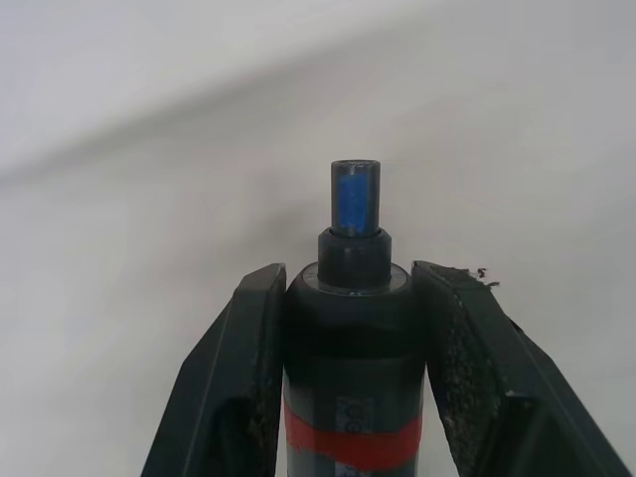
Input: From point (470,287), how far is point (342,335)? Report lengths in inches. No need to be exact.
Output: It comes to 1 inch.
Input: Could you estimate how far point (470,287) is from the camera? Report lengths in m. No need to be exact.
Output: That's 0.08 metres.
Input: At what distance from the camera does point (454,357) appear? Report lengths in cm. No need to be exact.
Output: Maybe 7 centimetres.
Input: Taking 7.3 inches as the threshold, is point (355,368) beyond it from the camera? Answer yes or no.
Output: No.
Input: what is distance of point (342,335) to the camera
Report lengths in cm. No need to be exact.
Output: It's about 8 centimetres away.
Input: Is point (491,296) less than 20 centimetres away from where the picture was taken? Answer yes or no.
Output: Yes.
